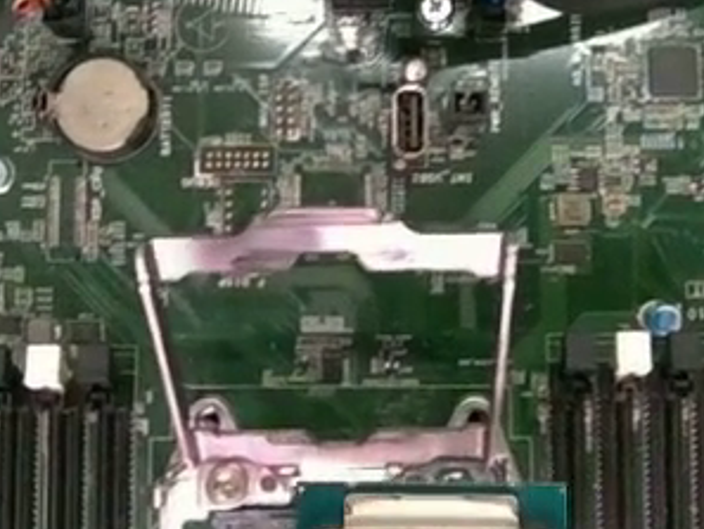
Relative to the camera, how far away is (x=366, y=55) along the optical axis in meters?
0.203

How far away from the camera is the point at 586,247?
19.9cm

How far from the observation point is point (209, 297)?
201 mm

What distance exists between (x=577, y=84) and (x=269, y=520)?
0.112m

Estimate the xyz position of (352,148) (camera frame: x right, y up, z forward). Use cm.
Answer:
(0.0, 2.5, 20.2)

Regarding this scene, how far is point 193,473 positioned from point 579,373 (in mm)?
81

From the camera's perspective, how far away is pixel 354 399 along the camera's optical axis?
200 millimetres

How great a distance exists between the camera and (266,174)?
0.663ft

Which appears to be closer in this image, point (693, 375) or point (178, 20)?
point (693, 375)

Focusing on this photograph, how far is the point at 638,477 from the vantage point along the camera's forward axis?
0.193 meters

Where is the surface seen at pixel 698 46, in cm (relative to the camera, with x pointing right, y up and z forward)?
(7.6, 4.8, 20.2)

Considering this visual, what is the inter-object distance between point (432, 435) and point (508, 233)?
0.149 feet

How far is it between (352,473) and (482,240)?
56 mm

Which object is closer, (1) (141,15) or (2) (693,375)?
(2) (693,375)

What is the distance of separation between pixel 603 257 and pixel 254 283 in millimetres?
74

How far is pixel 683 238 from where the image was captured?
20.0 centimetres

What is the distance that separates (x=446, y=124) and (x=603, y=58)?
0.123 ft

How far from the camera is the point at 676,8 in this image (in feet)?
0.664

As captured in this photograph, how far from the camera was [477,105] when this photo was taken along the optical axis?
0.196 meters

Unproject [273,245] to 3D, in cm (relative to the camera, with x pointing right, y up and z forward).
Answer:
(-1.7, 0.4, 20.2)
